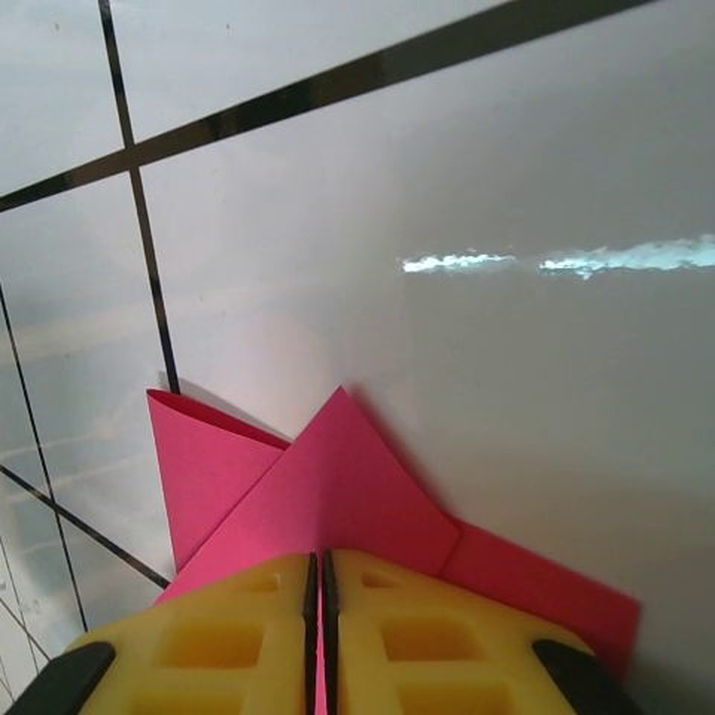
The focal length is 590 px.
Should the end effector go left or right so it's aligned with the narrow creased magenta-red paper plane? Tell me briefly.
Left, as far as I can tell.
